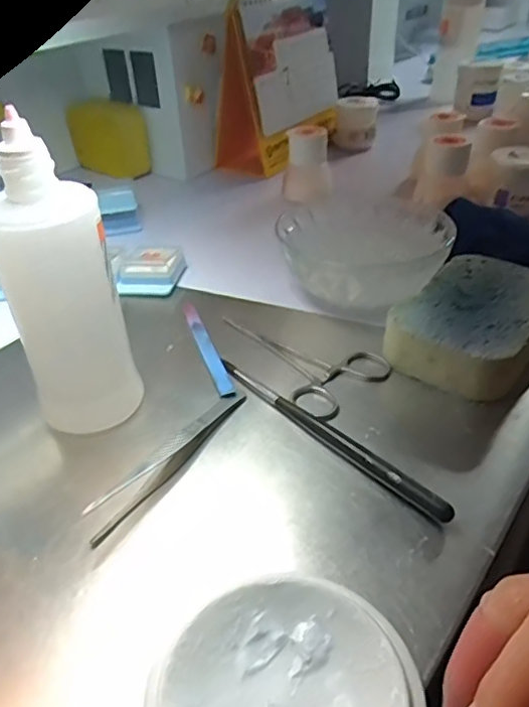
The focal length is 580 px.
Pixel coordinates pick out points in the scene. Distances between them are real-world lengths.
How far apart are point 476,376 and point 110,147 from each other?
499 mm

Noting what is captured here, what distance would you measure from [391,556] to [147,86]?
1.823 ft

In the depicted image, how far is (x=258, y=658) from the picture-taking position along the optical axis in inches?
7.98

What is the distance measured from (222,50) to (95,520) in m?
0.521

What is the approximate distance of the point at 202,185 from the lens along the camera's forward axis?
0.653m

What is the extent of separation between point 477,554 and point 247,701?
0.118 m

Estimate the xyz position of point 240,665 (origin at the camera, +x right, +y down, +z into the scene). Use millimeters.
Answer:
(-8, 111, 200)

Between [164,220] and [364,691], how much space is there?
552 mm

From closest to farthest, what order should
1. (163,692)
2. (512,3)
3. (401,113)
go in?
(163,692), (401,113), (512,3)

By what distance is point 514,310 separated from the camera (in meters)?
0.357

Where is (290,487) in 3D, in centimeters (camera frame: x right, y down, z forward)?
(1.3, 6.7, 28.4)

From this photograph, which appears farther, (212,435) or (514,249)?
(514,249)

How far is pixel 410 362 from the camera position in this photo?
13.65 inches

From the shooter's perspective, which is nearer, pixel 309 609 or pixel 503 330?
pixel 309 609

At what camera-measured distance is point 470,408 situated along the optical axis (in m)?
0.329

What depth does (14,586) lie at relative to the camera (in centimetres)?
24.3

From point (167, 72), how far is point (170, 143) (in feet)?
0.236

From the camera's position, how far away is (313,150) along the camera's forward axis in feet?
1.877

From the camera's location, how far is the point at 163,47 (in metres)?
0.589

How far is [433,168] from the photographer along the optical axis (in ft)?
1.740

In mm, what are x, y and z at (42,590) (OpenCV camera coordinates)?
(-95, 101, 240)

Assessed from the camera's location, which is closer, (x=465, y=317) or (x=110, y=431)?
(x=110, y=431)

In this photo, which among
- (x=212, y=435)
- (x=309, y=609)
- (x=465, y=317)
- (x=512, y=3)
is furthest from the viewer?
(x=512, y=3)
